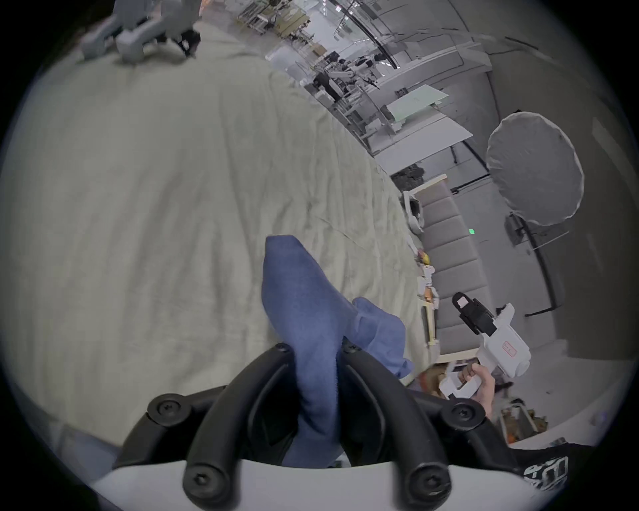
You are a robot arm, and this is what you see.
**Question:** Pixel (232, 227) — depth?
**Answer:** 21.2 cm

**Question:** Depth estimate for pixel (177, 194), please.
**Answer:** 16.1 cm

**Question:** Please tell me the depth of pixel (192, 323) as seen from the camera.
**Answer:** 13.9 cm

